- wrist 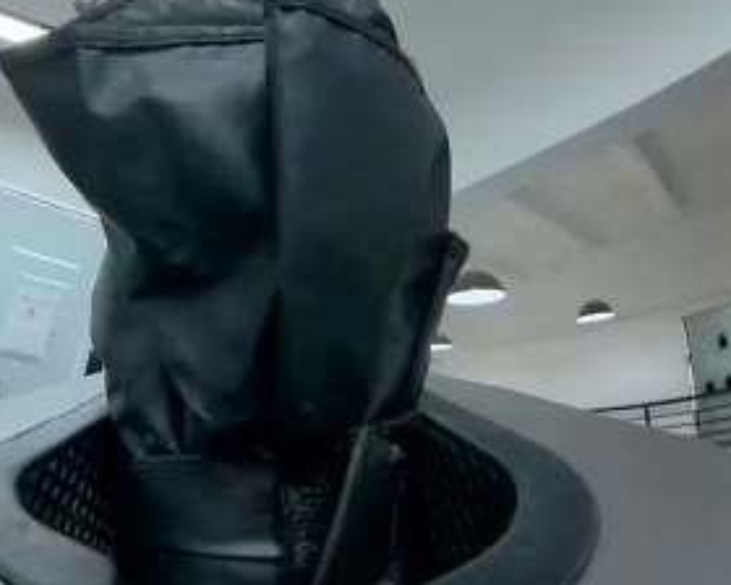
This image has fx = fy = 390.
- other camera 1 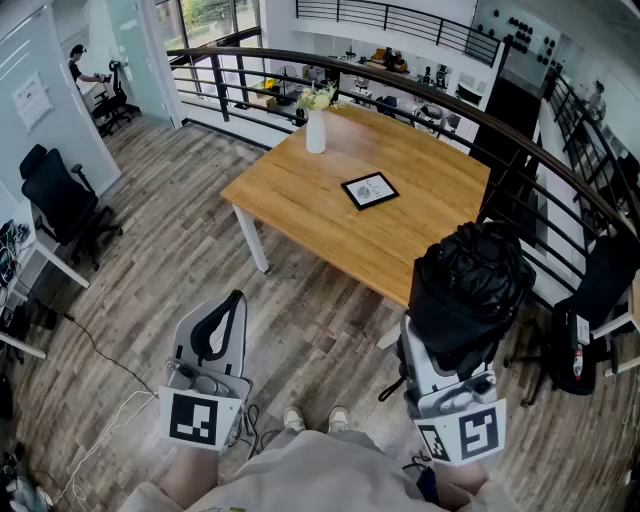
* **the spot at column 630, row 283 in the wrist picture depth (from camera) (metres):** 6.4
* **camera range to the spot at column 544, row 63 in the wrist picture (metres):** 1.5
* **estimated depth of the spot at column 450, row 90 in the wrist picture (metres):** 1.8
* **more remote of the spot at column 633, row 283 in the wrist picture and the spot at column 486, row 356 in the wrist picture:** spot at column 486, row 356 in the wrist picture
